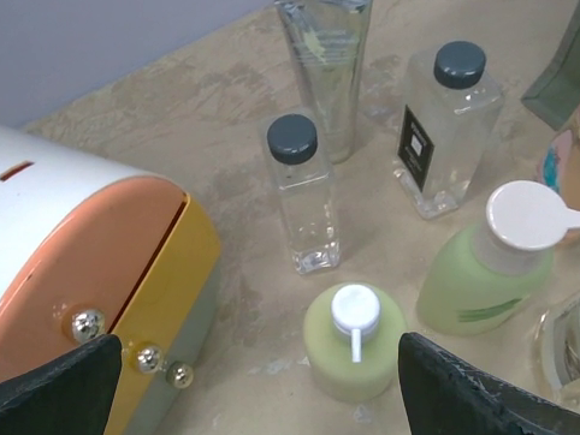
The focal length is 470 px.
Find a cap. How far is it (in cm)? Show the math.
Location: (293, 135)
Edge pixels: (291, 114), (291, 165)
Span in the image = 165 - 114 = 51 px
True span ~ 3.7 cm
Depth = focal length * true span / span in the image = 470 * 3.7 / 51 = 34.1 cm
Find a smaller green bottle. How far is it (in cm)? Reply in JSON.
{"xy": [496, 261], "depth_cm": 30.3}
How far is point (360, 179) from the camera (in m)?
0.52
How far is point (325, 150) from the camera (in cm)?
34.4
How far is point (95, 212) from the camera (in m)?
0.25
